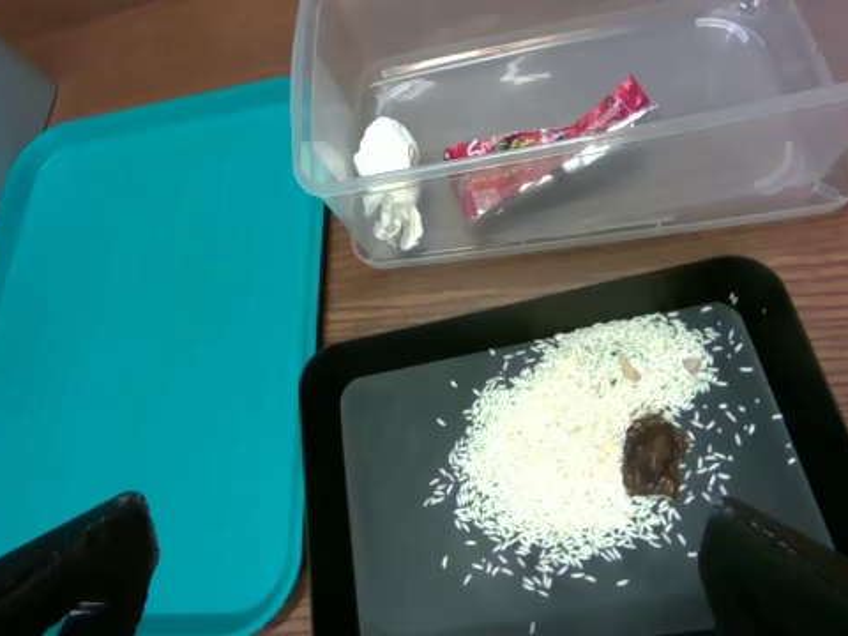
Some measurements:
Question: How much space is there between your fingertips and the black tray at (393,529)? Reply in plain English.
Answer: Around 24.9 cm, I'd say.

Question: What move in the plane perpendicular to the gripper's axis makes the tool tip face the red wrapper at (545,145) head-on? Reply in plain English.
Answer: Shift it 5.8 cm to the right and 3.0 cm up.

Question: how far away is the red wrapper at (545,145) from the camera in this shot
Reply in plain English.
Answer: The depth is 28.3 cm.

